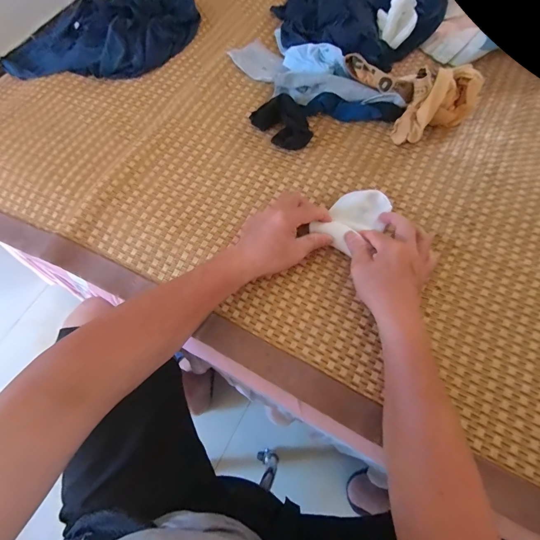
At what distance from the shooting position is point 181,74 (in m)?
0.607

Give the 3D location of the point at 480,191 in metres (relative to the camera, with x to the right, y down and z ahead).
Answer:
(0.329, -0.123, 0.480)

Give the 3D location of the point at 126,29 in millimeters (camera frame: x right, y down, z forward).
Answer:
(-287, -481, 615)

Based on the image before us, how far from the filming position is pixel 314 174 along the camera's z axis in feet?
1.641

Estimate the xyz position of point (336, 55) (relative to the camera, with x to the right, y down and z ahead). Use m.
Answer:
(0.113, -0.366, 0.525)

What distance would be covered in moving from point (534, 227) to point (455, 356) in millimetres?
237

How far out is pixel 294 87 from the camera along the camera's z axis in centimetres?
53.4

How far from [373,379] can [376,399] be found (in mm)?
25

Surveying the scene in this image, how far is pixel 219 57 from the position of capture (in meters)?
0.615

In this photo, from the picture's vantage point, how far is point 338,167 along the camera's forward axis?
1.647 ft

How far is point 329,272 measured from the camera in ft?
1.487

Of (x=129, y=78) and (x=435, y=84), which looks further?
(x=129, y=78)

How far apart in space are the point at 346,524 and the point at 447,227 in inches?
19.83

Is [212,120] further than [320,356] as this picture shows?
Yes

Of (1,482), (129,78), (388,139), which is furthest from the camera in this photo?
(129,78)

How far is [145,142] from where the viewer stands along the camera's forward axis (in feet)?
1.761

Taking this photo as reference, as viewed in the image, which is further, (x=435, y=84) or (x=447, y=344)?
(x=435, y=84)

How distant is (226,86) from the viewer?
586 mm

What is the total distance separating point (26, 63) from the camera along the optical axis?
2.161 feet

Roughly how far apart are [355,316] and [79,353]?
32.6cm

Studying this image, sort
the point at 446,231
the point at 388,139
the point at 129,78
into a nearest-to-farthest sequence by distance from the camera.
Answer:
the point at 446,231 < the point at 388,139 < the point at 129,78

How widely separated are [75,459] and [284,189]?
1.659 ft

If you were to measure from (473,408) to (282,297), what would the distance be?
0.892 feet
